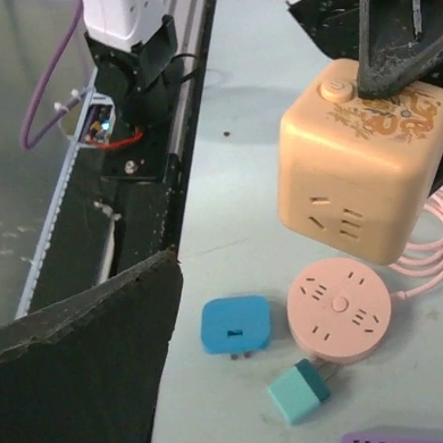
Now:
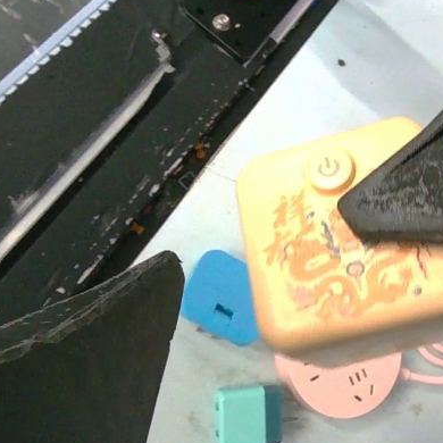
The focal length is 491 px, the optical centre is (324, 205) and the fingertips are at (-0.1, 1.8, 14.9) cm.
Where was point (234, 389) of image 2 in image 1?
[277, 379]
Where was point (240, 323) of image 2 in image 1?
[249, 333]
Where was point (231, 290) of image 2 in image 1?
[232, 317]
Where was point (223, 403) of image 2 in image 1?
[272, 392]
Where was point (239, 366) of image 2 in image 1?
[277, 366]
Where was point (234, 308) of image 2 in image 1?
[241, 327]
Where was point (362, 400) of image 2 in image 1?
[374, 330]
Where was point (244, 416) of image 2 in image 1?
[293, 391]
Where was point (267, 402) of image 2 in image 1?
[302, 372]
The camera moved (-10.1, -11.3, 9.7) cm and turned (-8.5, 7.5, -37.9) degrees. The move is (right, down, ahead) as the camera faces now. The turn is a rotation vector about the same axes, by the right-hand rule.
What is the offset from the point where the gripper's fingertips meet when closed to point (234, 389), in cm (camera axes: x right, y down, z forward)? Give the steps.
In image 1: (277, 379)
Lens distortion: small
With the camera's turn undone = (277, 379) rotated by (8.5, -7.5, 37.9) degrees = (143, 225)
Shift in y = 225 - 389 = -164 px
Pixels from centre = 225 - 205 = 20 px
Depth = (focal length × move down - pixels from centre × move ahead) / shift = (491 × (-11.3) - 20 × 9.7) / (-164) = (-5548.3 - 194) / (-164) = -5742.3 / (-164) = 35.0 cm
Right of the camera = (x - centre x) × depth / focal length = (234 - 324) × 35.0 / 491 = -6.4 cm
Down from the camera = (y - centre y) × depth / focal length = (389 - 205) × 35.0 / 491 = 13.1 cm
From the fingertips = (right, down, depth) - fingertips = (-6.4, 13.1, 35.0) - (-0.1, 1.8, 14.9) = (-6.3, 11.3, 20.1) cm
Would the fingertips close on that exact spot? no
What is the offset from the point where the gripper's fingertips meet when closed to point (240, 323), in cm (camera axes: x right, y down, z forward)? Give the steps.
In image 1: (249, 333)
Lens distortion: small
With the camera's turn undone = (249, 333) rotated by (8.5, -7.5, 37.9) degrees = (146, 171)
Shift in y = 171 - 323 = -152 px
Pixels from centre = 171 - 205 = -34 px
Depth = (focal length × move down - pixels from centre × move ahead) / shift = (491 × (-11.3) - (-34) × 9.7) / (-152) = (-5548.3 - (-329.8)) / (-152) = -5218.5 / (-152) = 34.3 cm
Right of the camera = (x - centre x) × depth / focal length = (240 - 324) × 34.3 / 491 = -5.9 cm
Down from the camera = (y - centre y) × depth / focal length = (323 - 205) × 34.3 / 491 = 8.2 cm
From the fingertips = (right, down, depth) - fingertips = (-5.9, 8.2, 34.3) - (-0.1, 1.8, 14.9) = (-5.8, 6.4, 19.4) cm
Would the fingertips close on that exact spot? no
